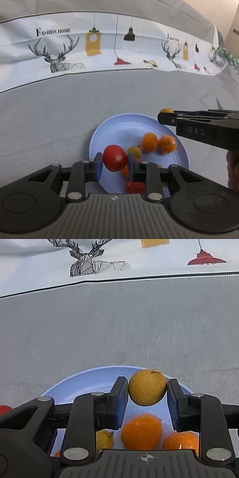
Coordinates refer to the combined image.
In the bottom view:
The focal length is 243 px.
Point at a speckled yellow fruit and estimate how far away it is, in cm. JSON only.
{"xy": [147, 388], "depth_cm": 13.9}
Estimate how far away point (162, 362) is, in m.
0.30
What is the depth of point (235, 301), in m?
0.38
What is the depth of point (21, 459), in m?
0.05
